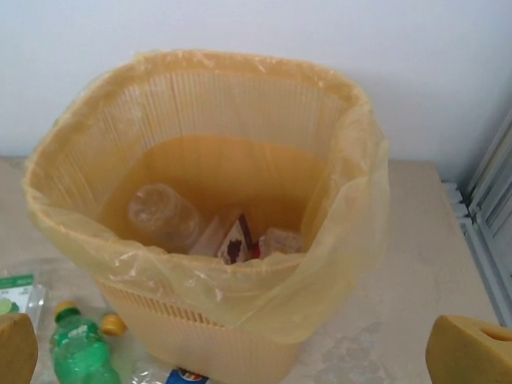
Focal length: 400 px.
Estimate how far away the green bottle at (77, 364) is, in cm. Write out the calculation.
Real size ≈ 6.3 cm
Endpoints: (54, 370), (108, 356)
Size in the image = sqrt((108 - 54)^2 + (370 - 356)^2) = 56 px
Distance from the camera = focal length * real size / size in the image = 400 * 6.3 / 56 = 45.0 cm
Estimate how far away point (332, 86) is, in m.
0.36
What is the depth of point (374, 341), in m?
0.49
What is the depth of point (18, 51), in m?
0.63
